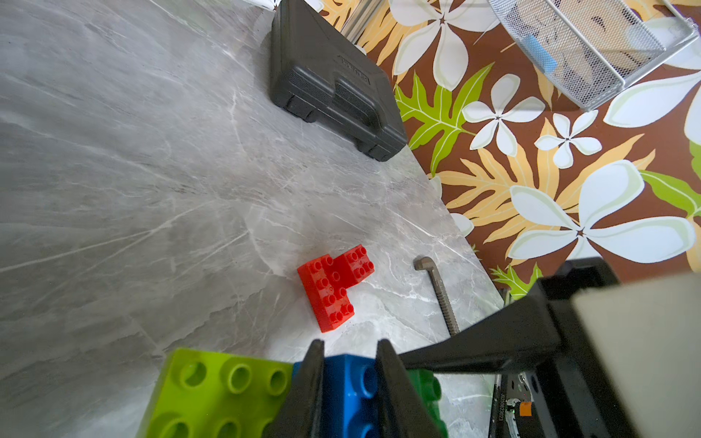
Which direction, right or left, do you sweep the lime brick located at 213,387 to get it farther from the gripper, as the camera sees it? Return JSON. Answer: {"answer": "left"}
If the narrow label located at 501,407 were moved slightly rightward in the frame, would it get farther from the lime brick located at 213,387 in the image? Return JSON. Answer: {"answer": "yes"}
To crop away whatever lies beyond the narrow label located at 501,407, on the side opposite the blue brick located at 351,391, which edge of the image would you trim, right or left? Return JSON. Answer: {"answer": "right"}
